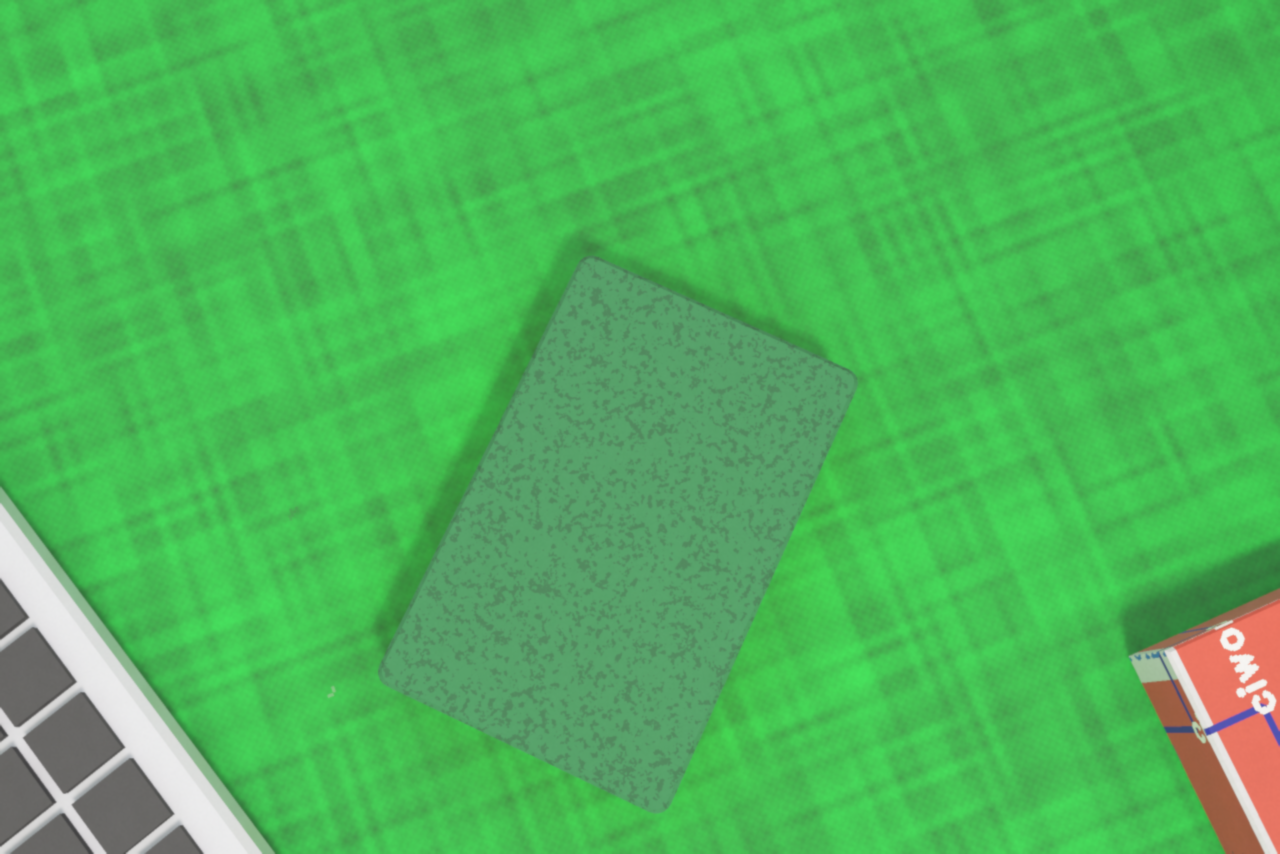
Comparing the spot at (693, 622) and the spot at (274, 79), the more distant object is the spot at (274, 79).
Comparing the spot at (489, 689) and the spot at (1114, 146), the more distant object is the spot at (1114, 146).
From the lens, the sponge at (620, 533) is about 0.34 m away.
Measured in 3D, the distance from the spot at (676, 731) to the sponge at (620, 533) is 0.05 m.
The spot at (434, 431) has a depth from the camera of 0.37 m.
Between the spot at (1114, 146) and the spot at (639, 500), the distance is 0.16 m.
